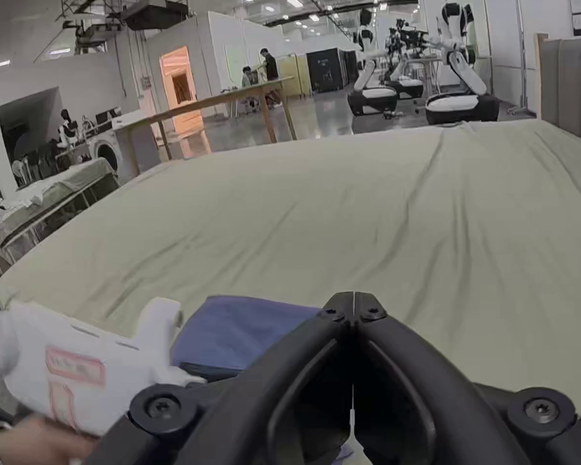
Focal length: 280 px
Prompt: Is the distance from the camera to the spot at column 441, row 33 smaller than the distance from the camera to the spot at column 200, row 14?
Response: yes

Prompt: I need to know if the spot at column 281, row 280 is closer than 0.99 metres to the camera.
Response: yes

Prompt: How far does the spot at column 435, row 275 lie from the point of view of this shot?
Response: 0.34 metres

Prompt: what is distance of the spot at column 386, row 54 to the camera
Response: 3.02 metres

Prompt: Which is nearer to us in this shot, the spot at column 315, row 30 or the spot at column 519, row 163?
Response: the spot at column 519, row 163

